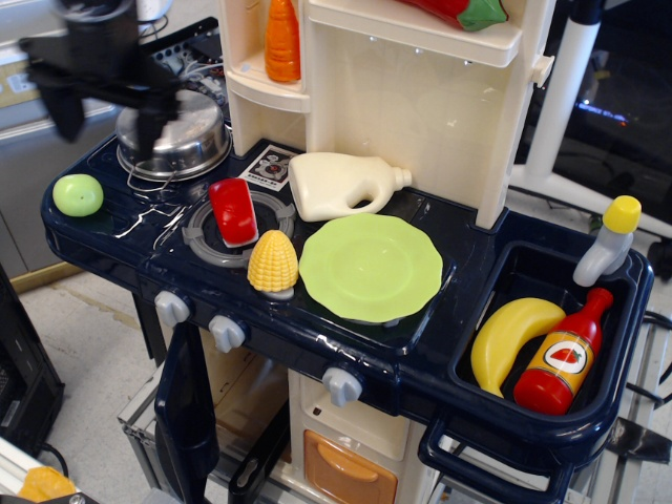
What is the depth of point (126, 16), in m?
0.35
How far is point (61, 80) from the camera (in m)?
0.40
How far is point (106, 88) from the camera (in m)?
0.40
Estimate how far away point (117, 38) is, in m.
0.36
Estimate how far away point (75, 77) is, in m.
0.40
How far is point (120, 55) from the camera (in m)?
0.38
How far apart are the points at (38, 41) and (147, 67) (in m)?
0.07
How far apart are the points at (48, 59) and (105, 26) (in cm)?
6.0
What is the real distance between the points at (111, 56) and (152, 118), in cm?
4.5
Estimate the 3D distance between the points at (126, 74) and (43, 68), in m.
0.06
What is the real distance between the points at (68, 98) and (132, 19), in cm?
7.6
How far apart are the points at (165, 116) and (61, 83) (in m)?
0.07
